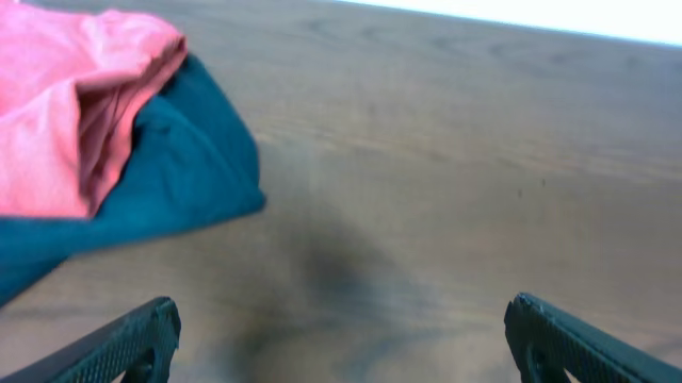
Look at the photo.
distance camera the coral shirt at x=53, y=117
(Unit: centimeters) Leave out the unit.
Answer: 21.1
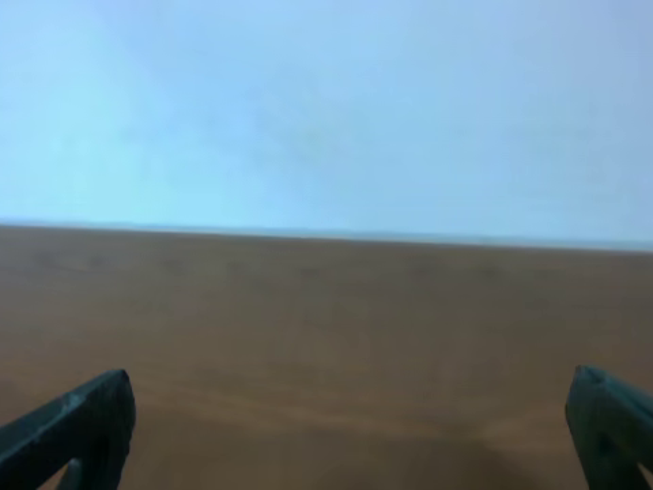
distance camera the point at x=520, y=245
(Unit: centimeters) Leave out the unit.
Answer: 60.8
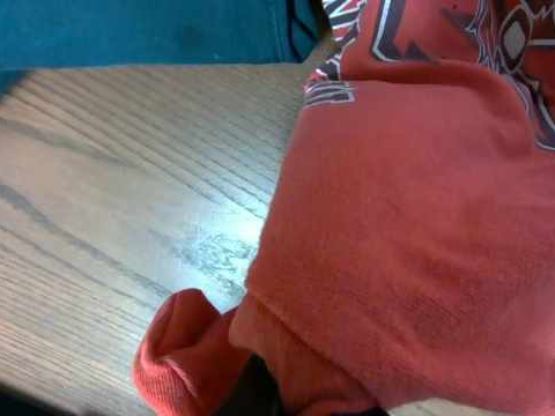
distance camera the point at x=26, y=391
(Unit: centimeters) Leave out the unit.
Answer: 28.9
